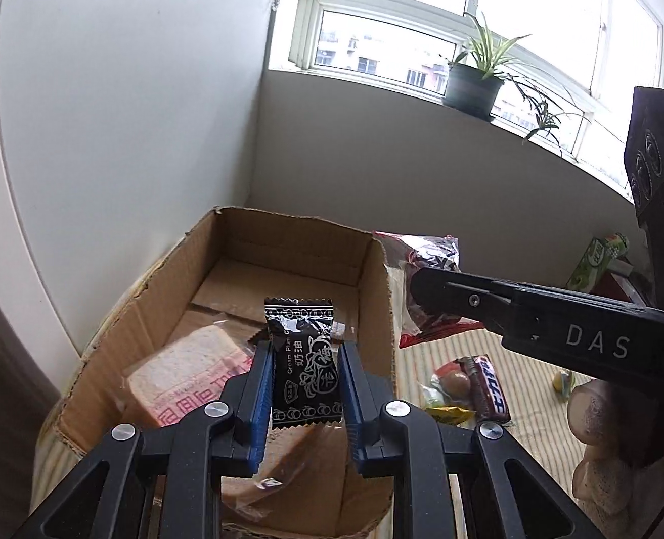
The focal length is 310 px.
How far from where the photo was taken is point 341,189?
28.92 inches

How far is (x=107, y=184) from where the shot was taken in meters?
0.187

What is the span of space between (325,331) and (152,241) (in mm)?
257

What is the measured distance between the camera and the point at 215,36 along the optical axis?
0.294m

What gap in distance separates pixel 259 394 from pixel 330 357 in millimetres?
36

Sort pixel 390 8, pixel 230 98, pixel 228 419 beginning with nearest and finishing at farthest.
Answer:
pixel 228 419 < pixel 230 98 < pixel 390 8

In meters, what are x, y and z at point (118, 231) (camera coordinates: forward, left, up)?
(0.216, 0.179, 0.032)

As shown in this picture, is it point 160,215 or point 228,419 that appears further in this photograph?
point 160,215

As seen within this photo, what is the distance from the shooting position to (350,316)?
11.31 inches

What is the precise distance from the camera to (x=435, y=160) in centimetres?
68.8

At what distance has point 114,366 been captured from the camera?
0.485 feet

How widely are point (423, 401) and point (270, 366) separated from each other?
0.178 metres

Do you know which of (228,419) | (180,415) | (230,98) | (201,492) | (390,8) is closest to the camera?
(201,492)

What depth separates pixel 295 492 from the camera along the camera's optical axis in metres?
0.151

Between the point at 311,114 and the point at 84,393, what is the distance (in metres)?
0.664

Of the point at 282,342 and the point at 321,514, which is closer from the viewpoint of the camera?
the point at 282,342

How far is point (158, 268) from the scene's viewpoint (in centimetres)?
19.9

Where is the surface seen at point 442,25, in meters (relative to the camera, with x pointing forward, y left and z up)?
(1.007, -0.522, 1.081)

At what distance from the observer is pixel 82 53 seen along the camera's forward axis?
0.356ft

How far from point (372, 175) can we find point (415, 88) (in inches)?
33.56

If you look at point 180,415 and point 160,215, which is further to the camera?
point 160,215

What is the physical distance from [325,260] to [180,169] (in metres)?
0.203

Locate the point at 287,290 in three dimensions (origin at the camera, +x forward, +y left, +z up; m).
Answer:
(0.297, 0.043, -0.020)
